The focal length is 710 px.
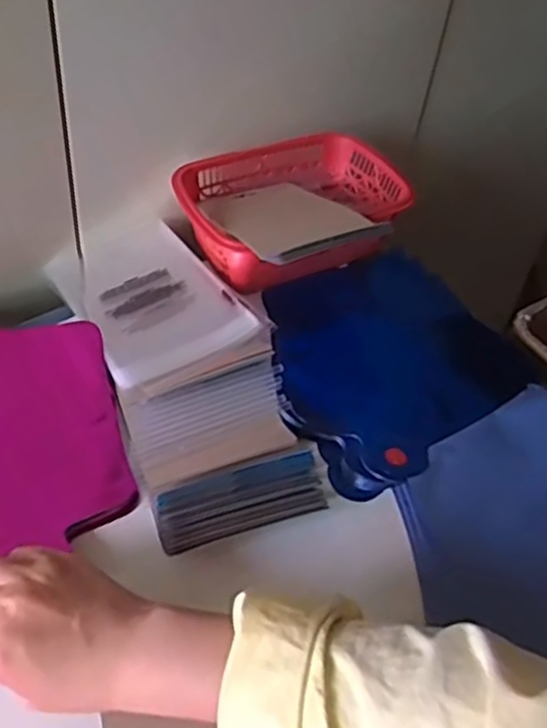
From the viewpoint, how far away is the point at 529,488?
0.56 metres

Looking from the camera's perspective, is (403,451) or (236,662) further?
(403,451)

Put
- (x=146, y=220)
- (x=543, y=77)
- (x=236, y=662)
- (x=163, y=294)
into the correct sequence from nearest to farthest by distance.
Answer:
(x=236, y=662), (x=163, y=294), (x=146, y=220), (x=543, y=77)

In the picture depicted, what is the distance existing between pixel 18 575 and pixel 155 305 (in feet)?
0.93

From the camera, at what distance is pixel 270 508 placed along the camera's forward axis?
51.2 centimetres

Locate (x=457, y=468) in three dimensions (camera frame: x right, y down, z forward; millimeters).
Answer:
(140, 76, 561)

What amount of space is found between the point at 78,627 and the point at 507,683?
0.21 metres

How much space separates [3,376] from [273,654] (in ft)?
1.06

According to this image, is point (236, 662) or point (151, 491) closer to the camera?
point (236, 662)

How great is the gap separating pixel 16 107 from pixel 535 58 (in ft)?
2.91

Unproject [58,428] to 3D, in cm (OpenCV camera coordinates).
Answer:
(-16.4, 4.7, 54.5)

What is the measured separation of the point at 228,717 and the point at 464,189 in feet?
4.08

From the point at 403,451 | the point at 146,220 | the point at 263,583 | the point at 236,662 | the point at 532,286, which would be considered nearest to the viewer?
the point at 236,662

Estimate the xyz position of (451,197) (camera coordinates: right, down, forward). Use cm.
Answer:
(36.6, -34.5, 142.6)

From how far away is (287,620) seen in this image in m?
0.37

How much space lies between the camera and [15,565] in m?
0.41

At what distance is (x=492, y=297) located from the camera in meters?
1.57

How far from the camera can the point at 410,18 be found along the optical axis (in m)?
0.79

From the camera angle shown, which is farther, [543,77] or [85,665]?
[543,77]

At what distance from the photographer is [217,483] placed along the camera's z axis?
507 mm

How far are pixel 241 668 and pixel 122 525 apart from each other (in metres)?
0.18

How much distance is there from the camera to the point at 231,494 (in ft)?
1.66

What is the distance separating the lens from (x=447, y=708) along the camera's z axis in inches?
13.05
